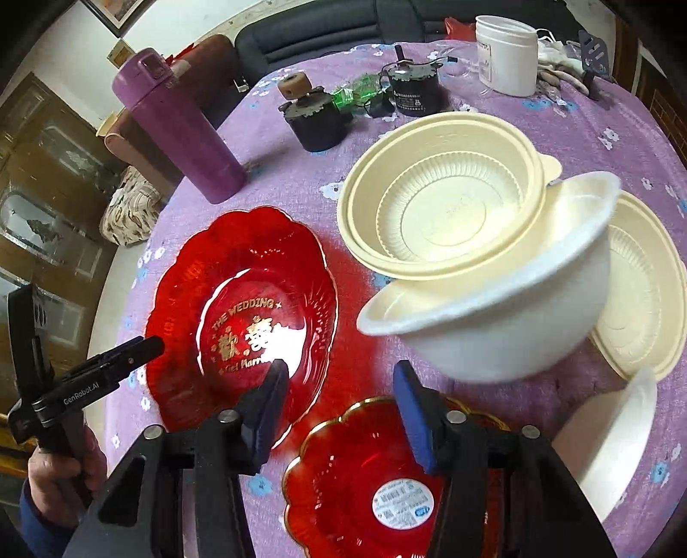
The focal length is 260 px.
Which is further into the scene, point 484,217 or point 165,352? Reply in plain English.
Of point 484,217 and point 165,352, the one sitting further away is point 165,352.
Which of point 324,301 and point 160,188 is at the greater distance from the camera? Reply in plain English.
Depth comparison of point 324,301 and point 160,188: the farther is point 160,188.
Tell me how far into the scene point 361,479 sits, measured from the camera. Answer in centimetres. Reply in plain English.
In camera coordinates, point 361,479 has a depth of 15.4 centimeters.
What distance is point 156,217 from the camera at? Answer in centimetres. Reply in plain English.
Point 156,217 is at a depth of 135.4 centimeters.
